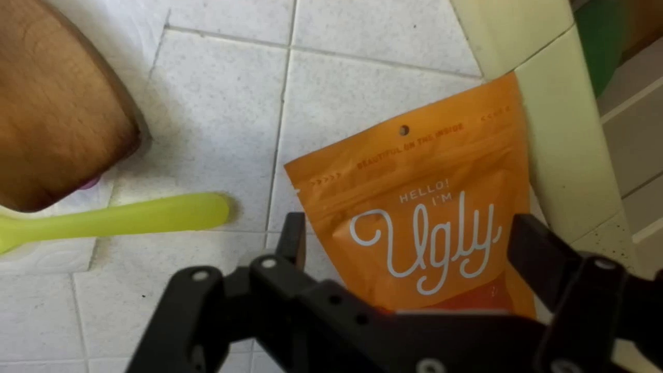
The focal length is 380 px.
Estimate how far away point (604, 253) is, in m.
0.295
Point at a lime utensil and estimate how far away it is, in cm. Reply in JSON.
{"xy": [155, 215], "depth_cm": 20.6}
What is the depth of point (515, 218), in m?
0.156
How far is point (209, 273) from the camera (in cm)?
10.9
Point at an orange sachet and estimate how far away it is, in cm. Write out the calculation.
Location: (414, 170)
Opposite edges: (334, 267), (528, 192)
Span in the image = sqrt((528 - 334)**2 + (267 - 192)**2) = 208 px
Physical span ~ 12.9 cm
Depth = focal length * physical span / span in the image = 380 * 12.9 / 208 = 23.6 cm
